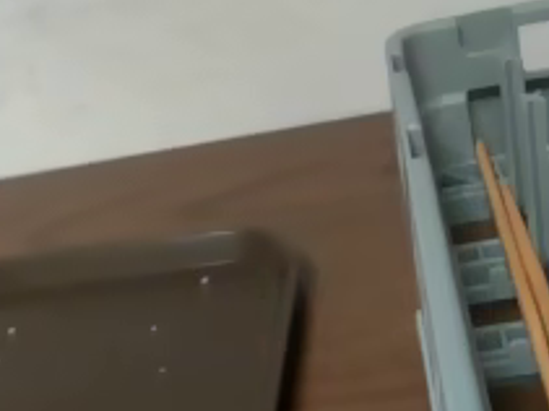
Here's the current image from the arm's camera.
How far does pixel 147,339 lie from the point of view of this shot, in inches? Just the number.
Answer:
16.8
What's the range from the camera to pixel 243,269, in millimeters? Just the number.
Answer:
459
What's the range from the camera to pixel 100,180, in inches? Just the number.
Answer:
24.4
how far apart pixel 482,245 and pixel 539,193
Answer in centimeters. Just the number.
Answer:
5.1
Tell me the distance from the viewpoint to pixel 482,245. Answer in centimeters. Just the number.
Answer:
40.7
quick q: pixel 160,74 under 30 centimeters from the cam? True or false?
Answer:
False
